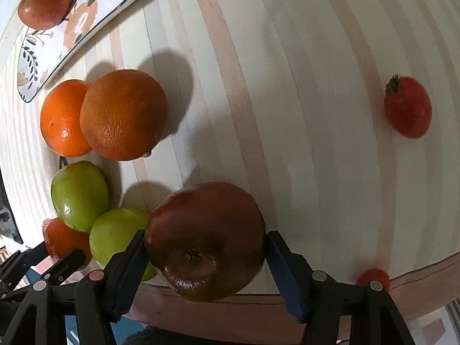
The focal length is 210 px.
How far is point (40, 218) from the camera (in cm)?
27.5
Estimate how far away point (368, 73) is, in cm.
8.0
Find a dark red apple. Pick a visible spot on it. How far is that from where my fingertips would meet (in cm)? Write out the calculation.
Where the fingertips would meet: pixel (208, 237), depth ≈ 12.9 cm
Dark red apple: pixel (205, 240), depth ≈ 8.3 cm
Forward = object depth - fingertip depth = 8.3 - 12.9 = -4.6 cm
Right of the fingertips ≈ -0.2 cm
Down from the fingertips ≈ -1.2 cm
Distance = √(forward² + right² + down²) = √((-4.6)² + (-0.2)² + (-1.2)²) = 4.8 cm
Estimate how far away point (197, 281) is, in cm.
8.5
